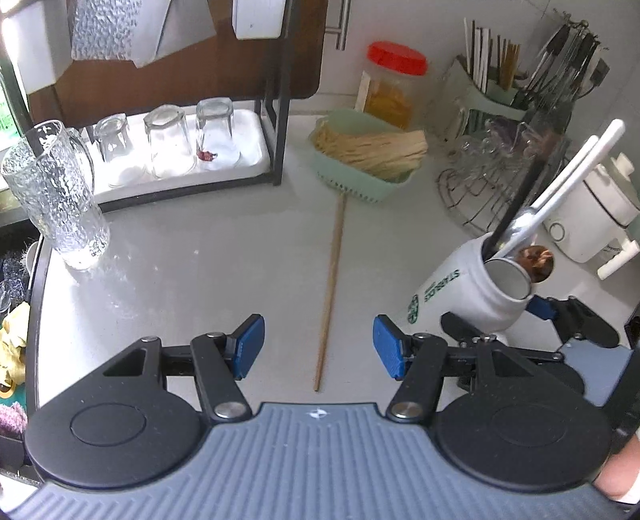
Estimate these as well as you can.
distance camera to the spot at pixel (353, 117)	40.9 centimetres
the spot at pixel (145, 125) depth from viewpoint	29.6 centimetres
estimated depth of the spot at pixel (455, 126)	40.9 centimetres
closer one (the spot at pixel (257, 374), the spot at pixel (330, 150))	The spot at pixel (257, 374)
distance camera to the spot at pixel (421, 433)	5.0 centimetres
